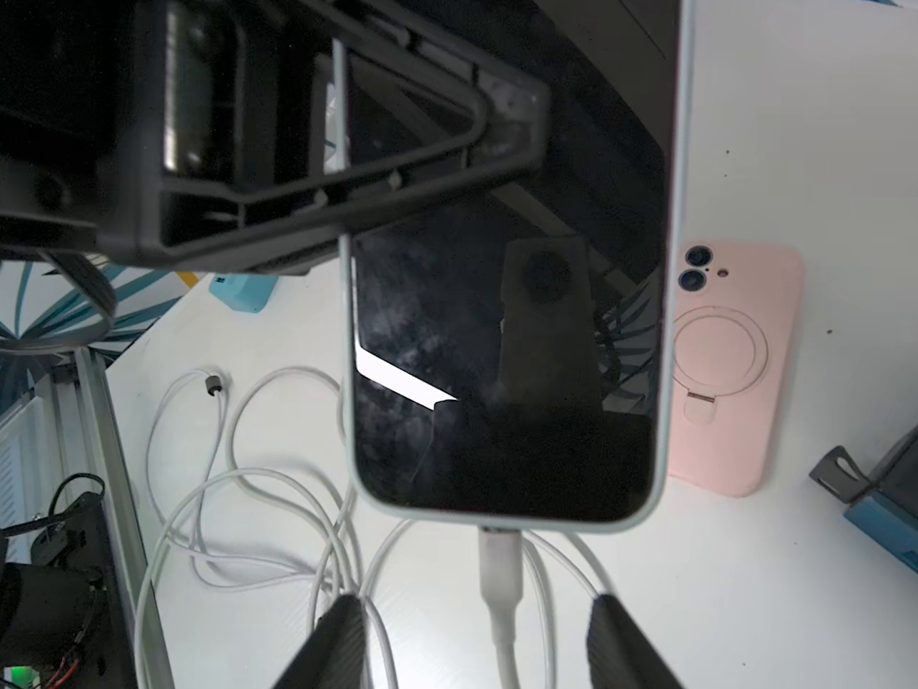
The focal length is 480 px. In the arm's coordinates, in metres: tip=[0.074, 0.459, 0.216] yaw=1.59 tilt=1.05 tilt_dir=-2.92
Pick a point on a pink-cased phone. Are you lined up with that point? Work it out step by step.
Pink-cased phone: at (738, 293)
Where the gripper would land if it went straight down: (601, 646)
Gap right in the image ≈ 0.110 m
Gap up in the image ≈ 0.180 m
Image right, in the arm's axes = (cos(yaw), sin(yaw)) = (cos(1.59), sin(1.59)) = (-0.019, 1.000)
Image up, in the arm's axes = (-sin(yaw), cos(yaw)) = (-1.000, -0.019)
Move = gap right · image right + gap up · image up = 0.110 · (-0.019, 1.000) + 0.180 · (-1.000, -0.019) = (-0.182, 0.107) m
Target = tip + move = (0.074, 0.459) + (-0.182, 0.107) = (-0.108, 0.566) m
Length of the move = √((-0.182)² + 0.107²) = 0.211 m
Lined up (within 0.02 m)? 0.211 ≥ 0.02, so no
